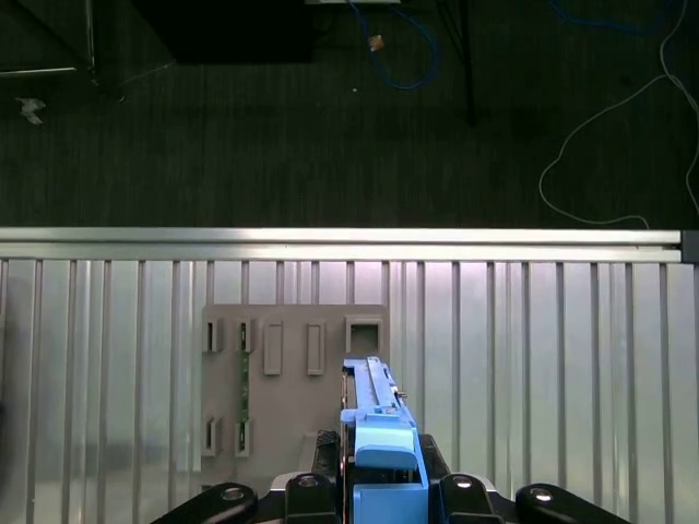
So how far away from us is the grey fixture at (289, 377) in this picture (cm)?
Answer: 47.4 cm
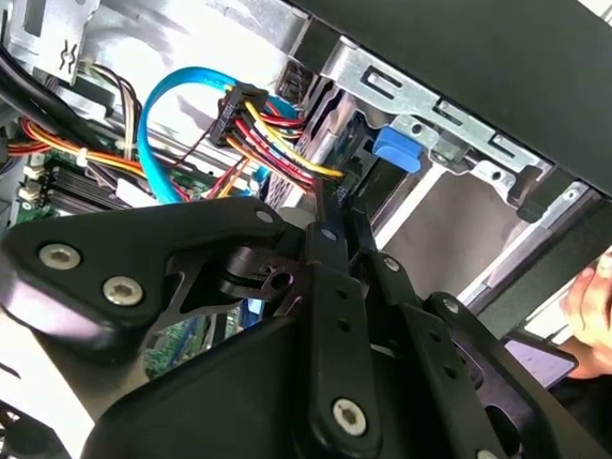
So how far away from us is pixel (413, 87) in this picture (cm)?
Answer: 12.2 cm
